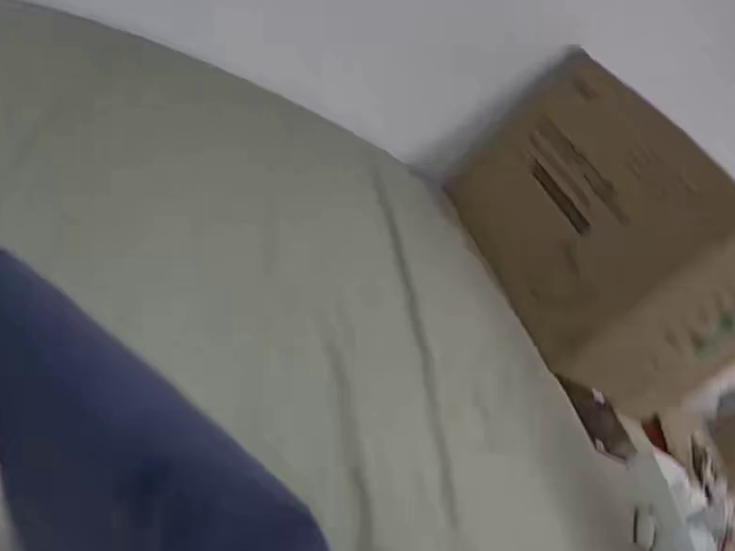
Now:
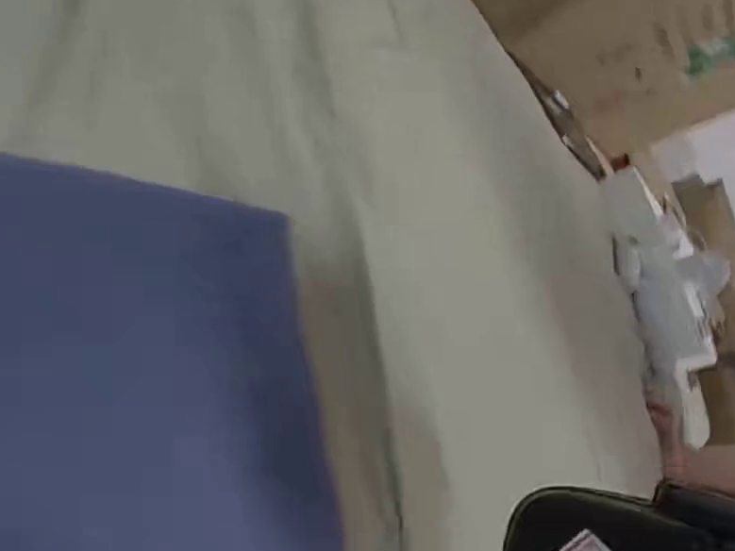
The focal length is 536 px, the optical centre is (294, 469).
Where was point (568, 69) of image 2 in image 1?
[603, 377]
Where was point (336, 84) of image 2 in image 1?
[460, 509]
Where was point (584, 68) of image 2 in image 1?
[615, 370]
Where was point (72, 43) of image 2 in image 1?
[371, 529]
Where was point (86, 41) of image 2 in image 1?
[375, 526]
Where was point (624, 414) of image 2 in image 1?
out of view
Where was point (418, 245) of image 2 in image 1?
out of view
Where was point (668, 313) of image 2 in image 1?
out of view
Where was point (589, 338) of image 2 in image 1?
out of view
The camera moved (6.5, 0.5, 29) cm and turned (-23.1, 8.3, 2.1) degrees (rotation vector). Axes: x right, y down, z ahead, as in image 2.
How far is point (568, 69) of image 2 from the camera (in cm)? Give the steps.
Same point in image 1: (603, 377)
Lens distortion: too large to triangulate
Depth by eye: about 56.5 cm
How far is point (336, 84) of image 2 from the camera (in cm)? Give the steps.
Same point in image 1: (460, 509)
Lens distortion: too large to triangulate
Depth by eye: about 20.1 cm
